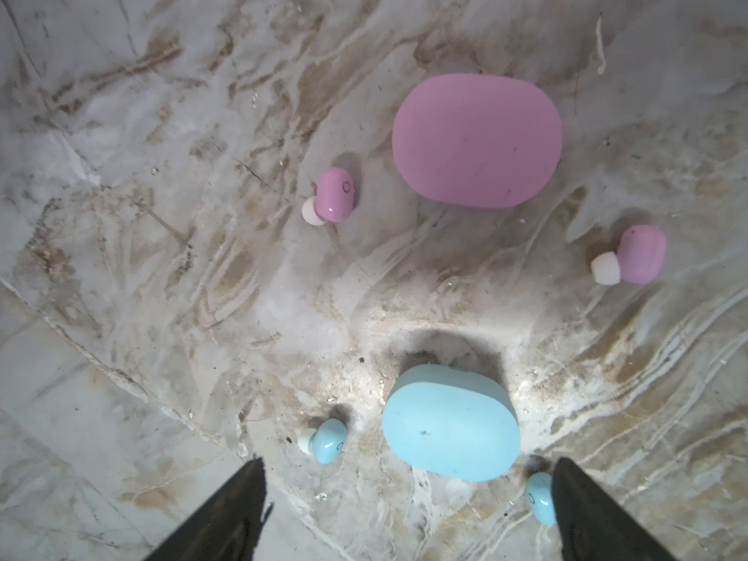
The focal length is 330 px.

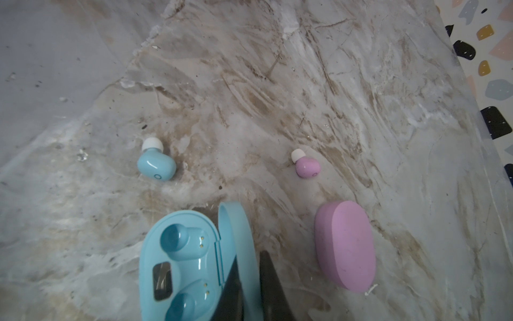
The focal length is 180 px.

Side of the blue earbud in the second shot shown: left.
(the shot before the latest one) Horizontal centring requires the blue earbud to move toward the left.
